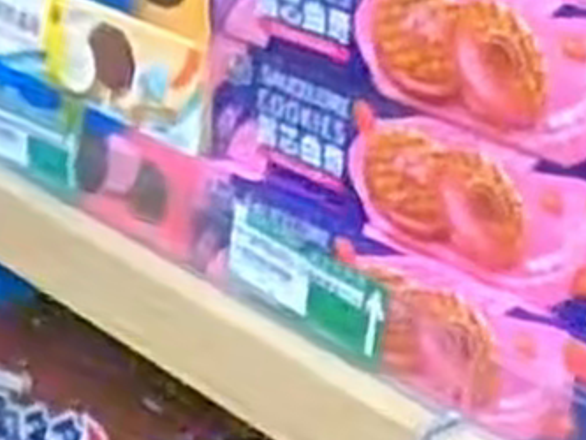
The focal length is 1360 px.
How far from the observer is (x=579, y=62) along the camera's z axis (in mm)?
437

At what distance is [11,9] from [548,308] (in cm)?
34.3

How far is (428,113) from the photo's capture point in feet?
1.64

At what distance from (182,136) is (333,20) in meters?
0.12

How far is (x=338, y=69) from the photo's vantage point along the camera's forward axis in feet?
1.74

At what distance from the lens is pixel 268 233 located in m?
0.58

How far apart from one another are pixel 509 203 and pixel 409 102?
0.06 meters

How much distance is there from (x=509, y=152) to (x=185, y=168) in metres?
0.18

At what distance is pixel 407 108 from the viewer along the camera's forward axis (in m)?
0.51

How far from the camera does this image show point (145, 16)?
613 millimetres

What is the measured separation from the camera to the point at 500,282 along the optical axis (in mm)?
493

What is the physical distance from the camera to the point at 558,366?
47.4 cm

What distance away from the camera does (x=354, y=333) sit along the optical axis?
546 millimetres

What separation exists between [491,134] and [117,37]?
22.5 cm

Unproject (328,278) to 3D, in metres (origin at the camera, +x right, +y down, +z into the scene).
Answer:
(0.014, 0.024, 0.554)

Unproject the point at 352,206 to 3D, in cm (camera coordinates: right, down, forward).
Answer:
(2.4, -0.5, 54.7)

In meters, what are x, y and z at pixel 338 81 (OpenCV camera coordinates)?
(0.018, -0.053, 0.531)
